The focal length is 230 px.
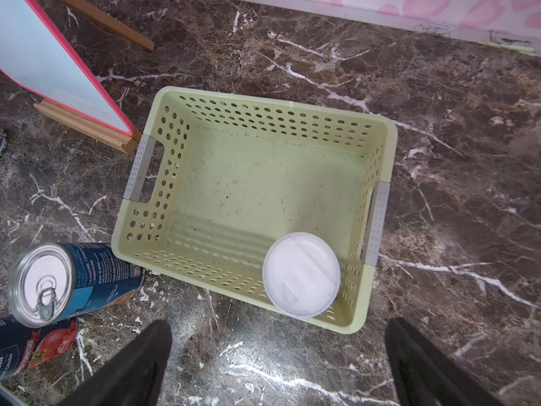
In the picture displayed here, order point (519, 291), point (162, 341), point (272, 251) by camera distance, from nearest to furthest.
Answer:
point (162, 341) < point (272, 251) < point (519, 291)

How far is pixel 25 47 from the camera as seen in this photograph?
0.847ft

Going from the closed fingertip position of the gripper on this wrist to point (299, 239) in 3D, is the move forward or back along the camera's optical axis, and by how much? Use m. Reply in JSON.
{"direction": "forward", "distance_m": 0.101}

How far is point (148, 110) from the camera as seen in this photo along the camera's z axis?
15.79 inches

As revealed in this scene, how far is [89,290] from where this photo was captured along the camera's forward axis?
267mm

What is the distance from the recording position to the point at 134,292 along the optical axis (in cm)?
34.3

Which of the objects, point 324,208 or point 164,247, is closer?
point 324,208

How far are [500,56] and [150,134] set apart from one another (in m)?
0.476

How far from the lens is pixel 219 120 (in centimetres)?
33.4

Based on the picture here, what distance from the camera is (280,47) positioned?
370 mm

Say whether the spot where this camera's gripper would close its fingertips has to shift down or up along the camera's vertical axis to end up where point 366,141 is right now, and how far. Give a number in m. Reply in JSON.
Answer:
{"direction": "up", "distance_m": 0.120}

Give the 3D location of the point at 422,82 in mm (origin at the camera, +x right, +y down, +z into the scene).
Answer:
(216, -160, 317)

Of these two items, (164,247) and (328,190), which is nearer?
(328,190)

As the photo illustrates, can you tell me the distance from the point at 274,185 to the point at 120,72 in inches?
14.15

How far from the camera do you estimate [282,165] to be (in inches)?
13.24

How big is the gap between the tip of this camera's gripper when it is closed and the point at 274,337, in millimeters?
242

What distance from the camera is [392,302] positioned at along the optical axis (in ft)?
0.934

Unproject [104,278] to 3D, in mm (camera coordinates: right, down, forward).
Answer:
(-206, 88, 287)

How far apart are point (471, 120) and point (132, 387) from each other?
41.6cm

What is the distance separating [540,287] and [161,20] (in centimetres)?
68.0

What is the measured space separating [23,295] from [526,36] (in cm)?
69.3

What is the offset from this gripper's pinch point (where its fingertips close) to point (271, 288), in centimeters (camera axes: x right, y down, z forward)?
(-0.2, 1.8, 10.0)

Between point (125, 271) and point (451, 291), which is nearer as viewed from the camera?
point (451, 291)

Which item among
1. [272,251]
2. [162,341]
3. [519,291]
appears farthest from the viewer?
[519,291]

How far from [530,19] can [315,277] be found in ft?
1.443

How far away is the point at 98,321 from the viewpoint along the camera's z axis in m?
0.361

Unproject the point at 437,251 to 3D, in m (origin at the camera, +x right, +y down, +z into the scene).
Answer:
(0.212, 0.058, 0.283)
